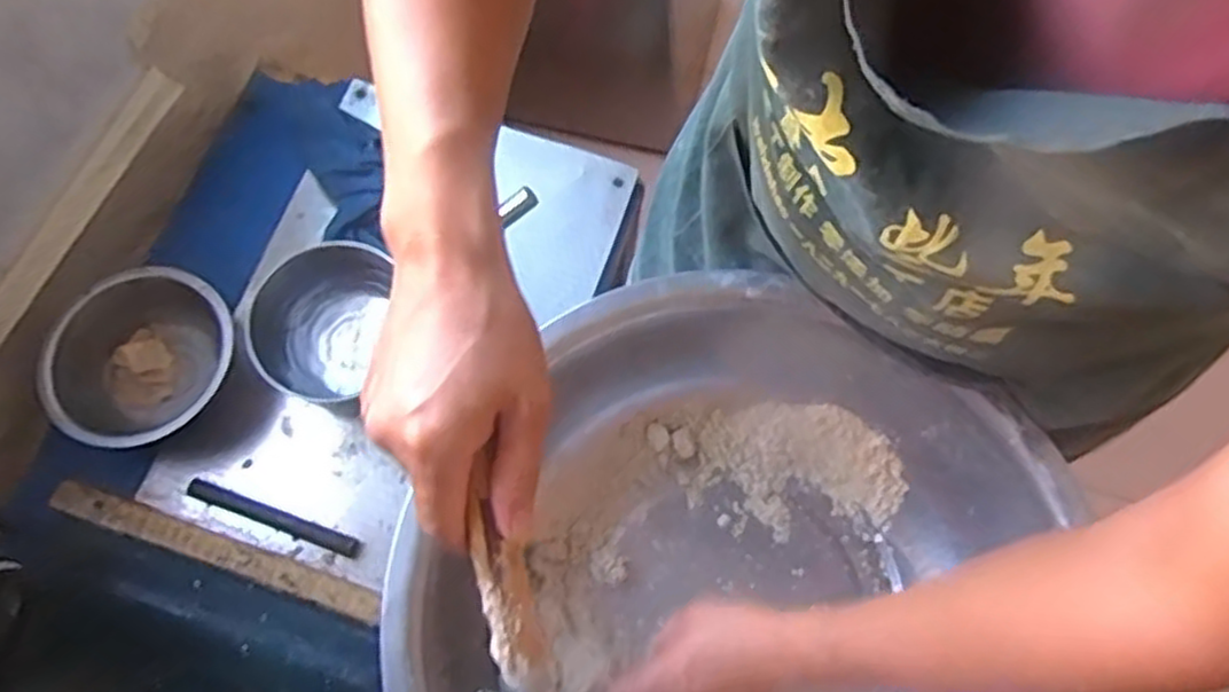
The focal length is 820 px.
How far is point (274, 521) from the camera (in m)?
0.84
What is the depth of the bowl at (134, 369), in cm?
86.4
